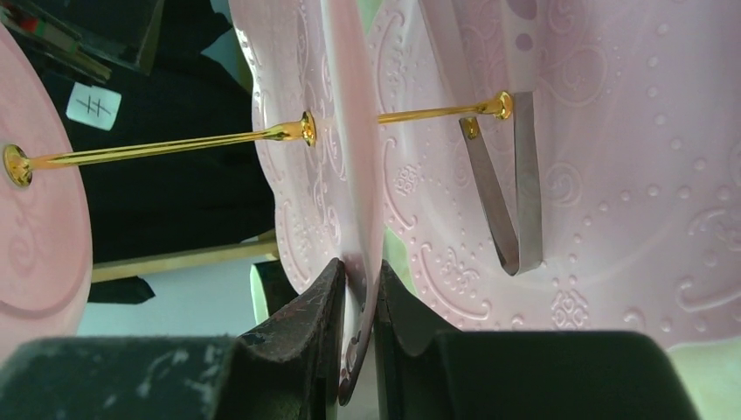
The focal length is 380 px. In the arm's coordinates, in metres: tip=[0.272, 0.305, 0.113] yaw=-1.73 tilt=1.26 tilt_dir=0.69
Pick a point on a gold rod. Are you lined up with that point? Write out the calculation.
Gold rod: pixel (294, 130)
Where the gripper would land if it went straight down: (529, 241)
Error right in the picture ~ -0.034 m
Error up in the picture ~ 0.052 m
Picture right, in the arm's axes = (cos(yaw), sin(yaw)) = (cos(-1.73), sin(-1.73)) = (-0.159, -0.987)
Picture up, in the arm's axes = (-sin(yaw), cos(yaw)) = (0.987, -0.159)
Move = error right * picture right + error up * picture up = -0.034 * (-0.159, -0.987) + 0.052 * (0.987, -0.159) = (0.057, 0.025) m
Goal = tip + move = (0.272, 0.305) + (0.057, 0.025) = (0.329, 0.330) m
Length of the move = sqrt(0.057**2 + 0.025**2) = 0.062 m
Lined up (within 0.02 m)? 0.062 >= 0.02, so no
